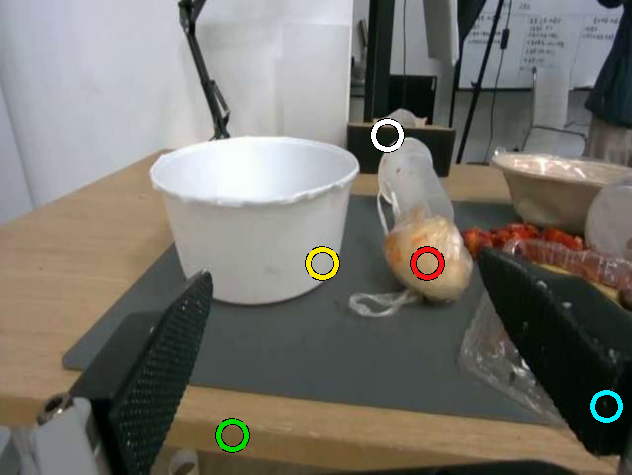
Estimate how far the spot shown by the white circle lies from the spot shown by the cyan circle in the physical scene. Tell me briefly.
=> Somewhere around 62.8 centimeters.
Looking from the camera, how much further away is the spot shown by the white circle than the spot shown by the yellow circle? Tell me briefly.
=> Looks like 33.7 centimeters.
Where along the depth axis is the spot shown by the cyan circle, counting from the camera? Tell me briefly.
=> Maybe 6.7 centimeters.
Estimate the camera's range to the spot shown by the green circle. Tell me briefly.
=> Close to 20.9 centimeters.
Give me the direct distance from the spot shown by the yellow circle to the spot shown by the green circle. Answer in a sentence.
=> They're about 15.1 centimeters apart.
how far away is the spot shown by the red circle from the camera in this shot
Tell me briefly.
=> About 29.8 centimeters from the camera.
